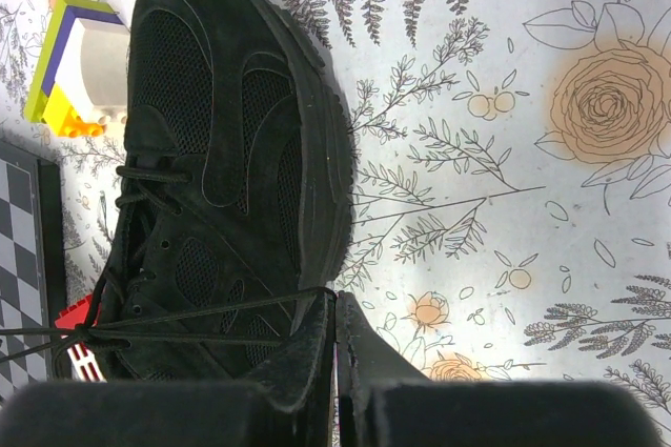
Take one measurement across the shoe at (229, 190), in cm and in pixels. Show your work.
Real size ~ 10.6 cm
Edge pixels: (121, 176), (349, 207)
Apparent size = sqrt((349 - 121)**2 + (207 - 176)**2) = 230 px
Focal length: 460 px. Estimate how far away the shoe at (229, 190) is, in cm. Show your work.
Depth = focal length * real size / apparent size = 460 * 10.6 / 230 = 21.2 cm
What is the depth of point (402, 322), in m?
0.237
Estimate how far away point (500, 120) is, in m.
0.189
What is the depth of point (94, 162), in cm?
34.3
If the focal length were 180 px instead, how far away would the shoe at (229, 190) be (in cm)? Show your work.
Depth = focal length * real size / apparent size = 180 * 10.6 / 230 = 8.3 cm
